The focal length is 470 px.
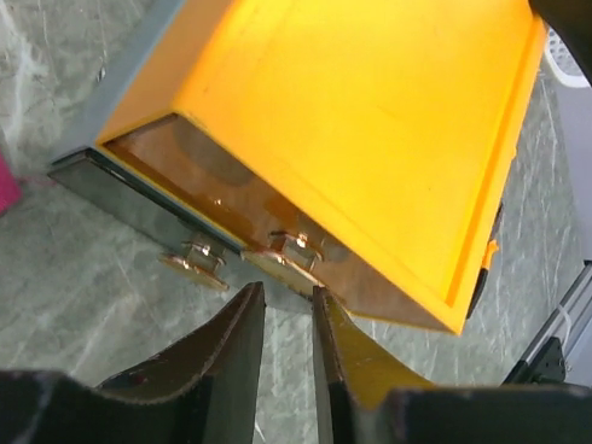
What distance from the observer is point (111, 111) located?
0.190 m

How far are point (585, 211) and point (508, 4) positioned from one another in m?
0.584

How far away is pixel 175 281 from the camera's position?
11.15 inches

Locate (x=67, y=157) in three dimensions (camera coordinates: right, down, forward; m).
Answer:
(-0.101, -0.028, 0.211)

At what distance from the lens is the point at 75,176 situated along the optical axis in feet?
0.708

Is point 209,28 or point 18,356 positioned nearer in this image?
point 209,28

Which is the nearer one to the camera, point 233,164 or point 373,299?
point 233,164

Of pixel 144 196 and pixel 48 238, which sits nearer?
pixel 144 196

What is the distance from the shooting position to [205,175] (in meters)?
0.165

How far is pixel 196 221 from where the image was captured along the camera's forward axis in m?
0.212

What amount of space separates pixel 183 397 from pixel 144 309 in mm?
224

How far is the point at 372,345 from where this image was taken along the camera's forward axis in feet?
0.312

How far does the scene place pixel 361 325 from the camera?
388 millimetres

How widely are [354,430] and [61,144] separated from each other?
23.9 centimetres

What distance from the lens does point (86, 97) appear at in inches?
9.97

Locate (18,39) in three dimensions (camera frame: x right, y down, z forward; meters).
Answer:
(-0.135, -0.089, 0.234)

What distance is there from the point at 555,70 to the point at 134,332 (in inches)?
16.68

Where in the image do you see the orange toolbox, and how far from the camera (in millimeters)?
(369,104), 178 millimeters
